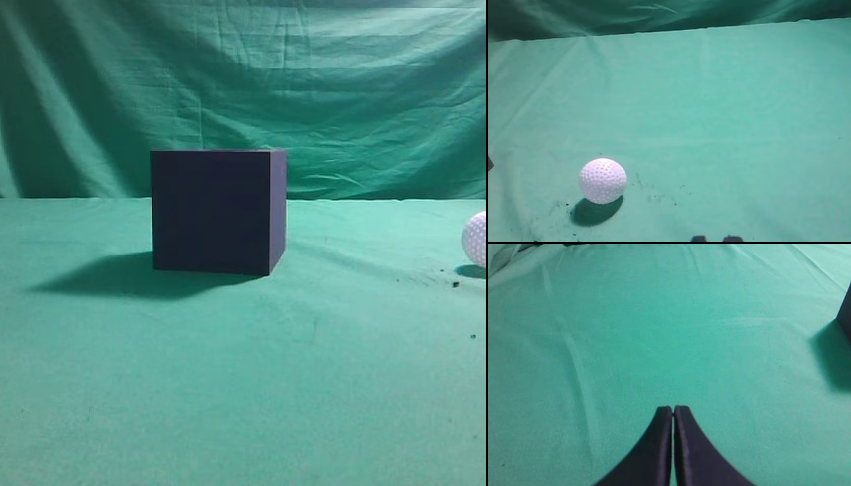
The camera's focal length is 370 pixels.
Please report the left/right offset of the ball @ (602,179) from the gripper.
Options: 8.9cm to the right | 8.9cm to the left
8.9cm to the left
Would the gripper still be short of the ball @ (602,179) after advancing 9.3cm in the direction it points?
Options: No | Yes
Yes
